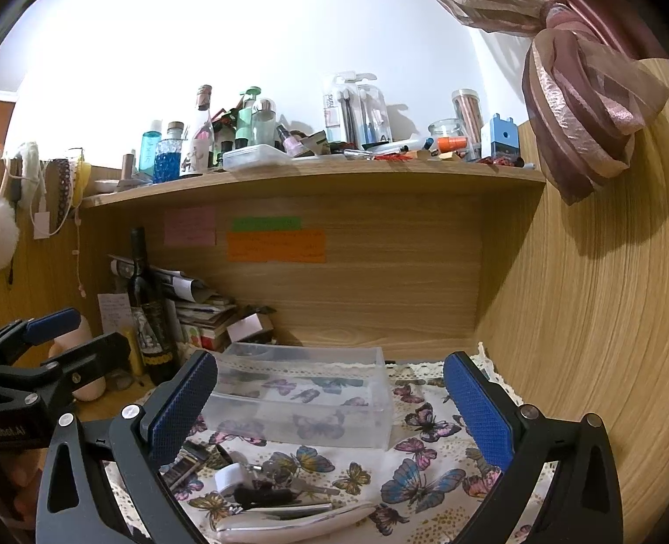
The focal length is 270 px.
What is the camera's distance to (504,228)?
38.9 cm

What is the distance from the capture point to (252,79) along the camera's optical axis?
19.18 inches

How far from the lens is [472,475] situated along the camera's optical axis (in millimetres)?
211

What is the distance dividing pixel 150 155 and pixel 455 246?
0.63 m

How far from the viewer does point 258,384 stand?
0.43m

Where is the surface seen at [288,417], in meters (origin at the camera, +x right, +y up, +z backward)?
(-0.054, -0.171, -0.283)

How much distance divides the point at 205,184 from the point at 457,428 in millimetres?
472

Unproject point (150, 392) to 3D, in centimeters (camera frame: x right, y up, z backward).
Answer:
(-33.5, -21.7, -37.1)

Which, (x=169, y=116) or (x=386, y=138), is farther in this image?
(x=169, y=116)

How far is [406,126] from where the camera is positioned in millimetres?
480

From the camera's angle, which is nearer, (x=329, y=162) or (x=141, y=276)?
(x=329, y=162)

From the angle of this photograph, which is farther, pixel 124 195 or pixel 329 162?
pixel 124 195

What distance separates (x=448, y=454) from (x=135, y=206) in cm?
68.2

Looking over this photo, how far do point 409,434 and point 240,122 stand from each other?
574 millimetres

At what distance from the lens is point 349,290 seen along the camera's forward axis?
532mm

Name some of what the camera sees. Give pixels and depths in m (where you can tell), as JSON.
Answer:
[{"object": "wooden wall", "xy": [599, 339]}, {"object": "black clip", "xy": [260, 497], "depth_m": 0.194}]

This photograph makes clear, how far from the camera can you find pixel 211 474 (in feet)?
0.74

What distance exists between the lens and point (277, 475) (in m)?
0.24
